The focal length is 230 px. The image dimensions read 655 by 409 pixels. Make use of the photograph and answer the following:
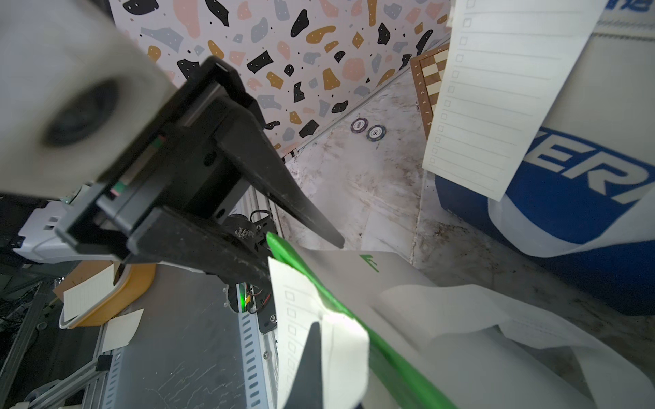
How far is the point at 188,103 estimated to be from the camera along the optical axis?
106 mm

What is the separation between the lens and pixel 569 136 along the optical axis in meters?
0.150

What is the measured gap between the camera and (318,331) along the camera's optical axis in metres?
0.083

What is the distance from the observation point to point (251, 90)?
520 mm

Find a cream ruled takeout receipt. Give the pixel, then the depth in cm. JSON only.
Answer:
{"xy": [294, 312], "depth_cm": 9.4}

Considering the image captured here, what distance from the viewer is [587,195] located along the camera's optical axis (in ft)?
0.517

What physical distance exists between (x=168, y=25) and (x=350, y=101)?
0.408 metres

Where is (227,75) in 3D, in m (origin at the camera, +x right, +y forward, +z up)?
(-0.046, 0.112, 0.058)

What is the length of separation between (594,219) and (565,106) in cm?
8.0

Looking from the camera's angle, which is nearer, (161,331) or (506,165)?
(506,165)

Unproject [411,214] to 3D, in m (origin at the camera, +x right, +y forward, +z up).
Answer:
(0.142, 0.366, -0.017)

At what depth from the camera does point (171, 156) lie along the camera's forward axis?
0.098 meters

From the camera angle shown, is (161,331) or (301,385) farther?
(161,331)

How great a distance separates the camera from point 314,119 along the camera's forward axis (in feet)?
2.028

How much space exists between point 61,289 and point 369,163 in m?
0.790

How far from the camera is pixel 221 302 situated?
459mm

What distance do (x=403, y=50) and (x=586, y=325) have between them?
1.909ft

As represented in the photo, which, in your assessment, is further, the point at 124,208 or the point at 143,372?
the point at 143,372
